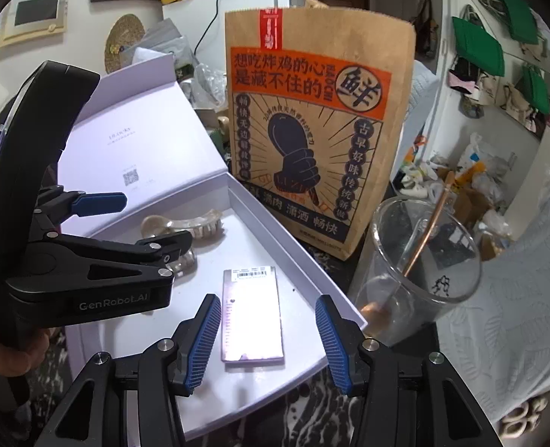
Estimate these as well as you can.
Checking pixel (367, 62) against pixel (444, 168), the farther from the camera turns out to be pixel (444, 168).
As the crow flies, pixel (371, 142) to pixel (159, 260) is 161 mm.
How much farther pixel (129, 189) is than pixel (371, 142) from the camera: 75 mm.
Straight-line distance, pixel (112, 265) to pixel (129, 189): 183 mm.
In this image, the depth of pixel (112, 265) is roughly 84 mm.
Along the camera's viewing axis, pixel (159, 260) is 114 mm out.
